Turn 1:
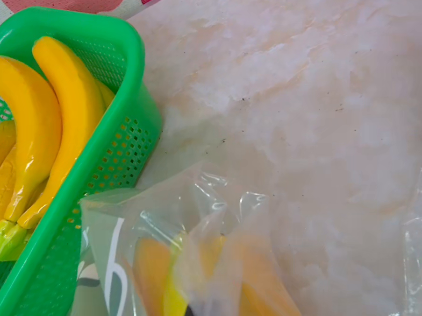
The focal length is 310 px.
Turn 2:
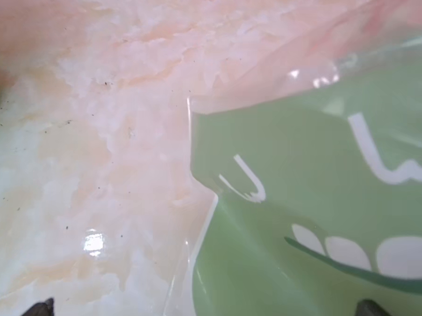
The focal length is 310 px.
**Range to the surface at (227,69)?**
25.2 cm

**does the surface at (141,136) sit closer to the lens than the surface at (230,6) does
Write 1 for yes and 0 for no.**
1

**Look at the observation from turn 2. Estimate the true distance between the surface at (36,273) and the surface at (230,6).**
25.9 cm

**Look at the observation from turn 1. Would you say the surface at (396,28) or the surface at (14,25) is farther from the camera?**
the surface at (14,25)

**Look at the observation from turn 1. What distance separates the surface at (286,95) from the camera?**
29.0 cm

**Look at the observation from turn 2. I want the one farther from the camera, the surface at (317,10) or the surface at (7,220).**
the surface at (317,10)

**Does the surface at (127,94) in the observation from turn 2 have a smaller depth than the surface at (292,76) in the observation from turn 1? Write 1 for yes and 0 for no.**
1

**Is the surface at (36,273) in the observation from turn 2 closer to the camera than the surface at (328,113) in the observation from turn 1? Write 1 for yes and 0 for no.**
1

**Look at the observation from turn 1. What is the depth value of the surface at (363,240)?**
22.4 cm

